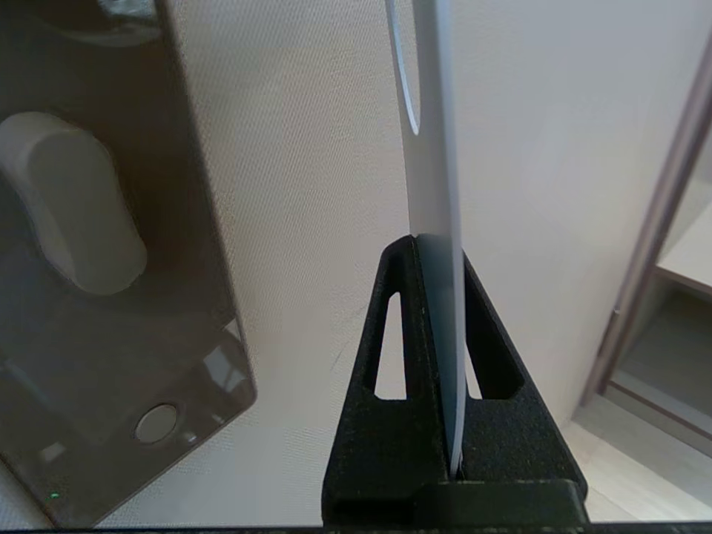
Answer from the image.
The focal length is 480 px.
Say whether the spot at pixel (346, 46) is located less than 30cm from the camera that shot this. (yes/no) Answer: Yes
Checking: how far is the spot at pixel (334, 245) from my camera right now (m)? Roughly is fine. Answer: 0.25m
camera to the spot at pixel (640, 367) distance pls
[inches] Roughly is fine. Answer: 45in
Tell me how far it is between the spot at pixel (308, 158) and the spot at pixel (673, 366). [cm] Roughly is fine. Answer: 125cm
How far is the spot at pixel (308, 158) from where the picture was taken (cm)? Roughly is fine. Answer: 21cm
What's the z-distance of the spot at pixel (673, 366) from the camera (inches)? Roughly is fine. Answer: 45in
